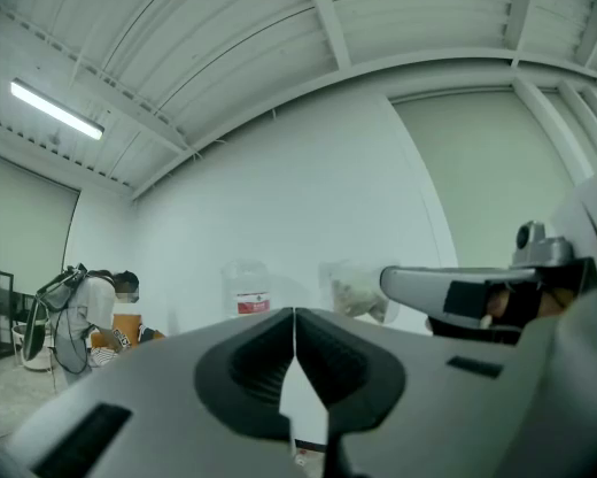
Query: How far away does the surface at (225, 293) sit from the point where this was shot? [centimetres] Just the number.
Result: 88.2
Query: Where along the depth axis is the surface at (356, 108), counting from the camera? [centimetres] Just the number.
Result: 113.3
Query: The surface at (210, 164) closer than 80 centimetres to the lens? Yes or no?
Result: No.
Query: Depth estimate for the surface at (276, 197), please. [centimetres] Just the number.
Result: 124.4
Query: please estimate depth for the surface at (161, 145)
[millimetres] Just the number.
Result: 1698
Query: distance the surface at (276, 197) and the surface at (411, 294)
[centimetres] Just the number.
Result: 121.8
